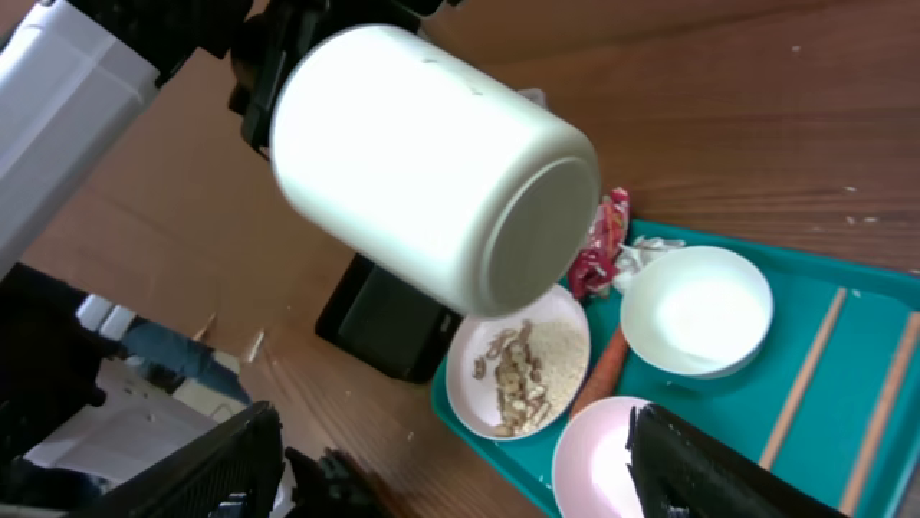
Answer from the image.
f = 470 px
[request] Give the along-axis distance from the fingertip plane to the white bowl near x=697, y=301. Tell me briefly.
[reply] Around 28.5 cm to go.
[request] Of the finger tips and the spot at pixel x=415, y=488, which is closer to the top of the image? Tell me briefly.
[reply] The finger tips are closer to the top edge than the spot at pixel x=415, y=488.
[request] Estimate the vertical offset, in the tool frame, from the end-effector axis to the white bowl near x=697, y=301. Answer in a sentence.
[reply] For the arm to point straight at the white bowl near x=697, y=301, its up/down shift in the gripper frame is 13.4 cm down.
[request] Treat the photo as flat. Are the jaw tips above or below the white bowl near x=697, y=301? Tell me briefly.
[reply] The jaw tips appear below the white bowl near x=697, y=301 in the photo.
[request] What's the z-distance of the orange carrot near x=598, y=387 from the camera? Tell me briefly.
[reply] Around 43.4 cm.
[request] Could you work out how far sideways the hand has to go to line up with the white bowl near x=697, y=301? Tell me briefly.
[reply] Maybe 21.1 cm to the right.
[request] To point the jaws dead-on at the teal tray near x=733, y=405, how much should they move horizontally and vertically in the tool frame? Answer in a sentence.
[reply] To line the gripper up with the teal tray near x=733, y=405 in its own frame, it should move 22.6 cm to the right and 19.7 cm down.
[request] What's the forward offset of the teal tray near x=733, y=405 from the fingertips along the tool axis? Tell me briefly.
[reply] Estimated 22.4 cm.
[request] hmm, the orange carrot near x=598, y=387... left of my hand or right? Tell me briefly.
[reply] Hmm, right.
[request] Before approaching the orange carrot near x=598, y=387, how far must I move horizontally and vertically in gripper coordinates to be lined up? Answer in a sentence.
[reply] The sideways and vertical offset from the gripper's axis to the orange carrot near x=598, y=387 is 13.1 cm to the right and 22.0 cm down.
